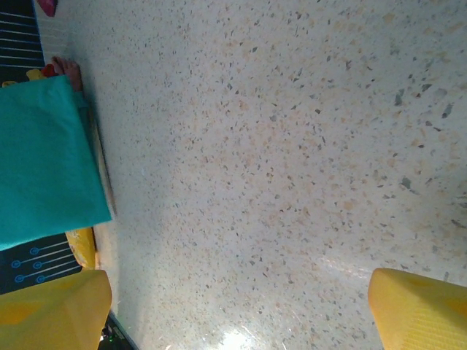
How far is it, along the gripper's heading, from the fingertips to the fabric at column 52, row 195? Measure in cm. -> about 24.3cm
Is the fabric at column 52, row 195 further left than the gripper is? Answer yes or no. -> yes
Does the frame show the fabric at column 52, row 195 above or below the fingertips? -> above
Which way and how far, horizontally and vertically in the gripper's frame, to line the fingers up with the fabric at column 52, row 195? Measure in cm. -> 23.2cm left, then 10.6cm down
